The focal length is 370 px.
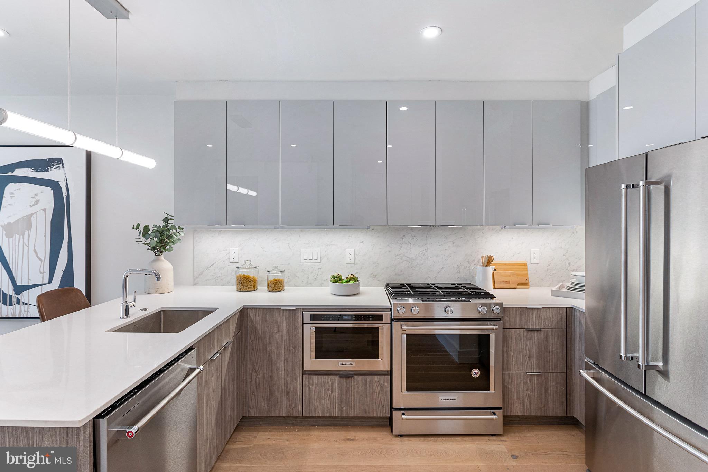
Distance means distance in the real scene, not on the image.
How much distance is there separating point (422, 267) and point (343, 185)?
3.18 ft

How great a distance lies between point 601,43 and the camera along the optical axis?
2244 millimetres

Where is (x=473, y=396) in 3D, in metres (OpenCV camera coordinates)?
(0.77, 1.03, 2.38)

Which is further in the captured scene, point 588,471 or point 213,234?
point 213,234

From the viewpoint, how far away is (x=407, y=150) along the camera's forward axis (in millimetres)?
2758

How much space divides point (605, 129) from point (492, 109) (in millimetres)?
772

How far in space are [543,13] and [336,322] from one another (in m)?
2.11

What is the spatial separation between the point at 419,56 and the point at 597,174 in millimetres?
1313

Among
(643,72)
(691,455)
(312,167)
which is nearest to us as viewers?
(691,455)

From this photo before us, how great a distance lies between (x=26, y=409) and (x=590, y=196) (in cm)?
233

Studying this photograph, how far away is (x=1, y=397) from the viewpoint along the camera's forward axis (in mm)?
1098

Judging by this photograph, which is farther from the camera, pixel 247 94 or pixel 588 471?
pixel 247 94

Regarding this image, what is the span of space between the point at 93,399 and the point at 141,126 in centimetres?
258

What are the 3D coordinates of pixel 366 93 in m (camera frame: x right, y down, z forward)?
(0.10, -1.08, 2.79)

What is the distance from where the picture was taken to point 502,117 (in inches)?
108

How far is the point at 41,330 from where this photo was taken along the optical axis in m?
1.78

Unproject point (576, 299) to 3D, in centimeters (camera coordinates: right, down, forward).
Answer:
(152, 44, 253)

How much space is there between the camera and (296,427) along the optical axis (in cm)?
249

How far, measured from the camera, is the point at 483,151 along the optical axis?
2.75 metres

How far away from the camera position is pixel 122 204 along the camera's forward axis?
306 cm

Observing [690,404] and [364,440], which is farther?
[364,440]

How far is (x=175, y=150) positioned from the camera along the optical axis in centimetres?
277

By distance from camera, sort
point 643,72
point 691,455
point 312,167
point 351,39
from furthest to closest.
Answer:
1. point 312,167
2. point 351,39
3. point 643,72
4. point 691,455
